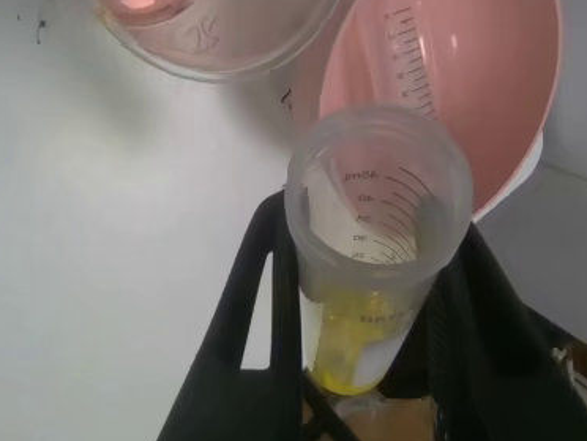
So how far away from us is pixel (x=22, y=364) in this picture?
about 26.9 centimetres
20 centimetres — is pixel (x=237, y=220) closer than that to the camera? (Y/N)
N
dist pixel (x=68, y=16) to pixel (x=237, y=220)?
about 13.1 centimetres
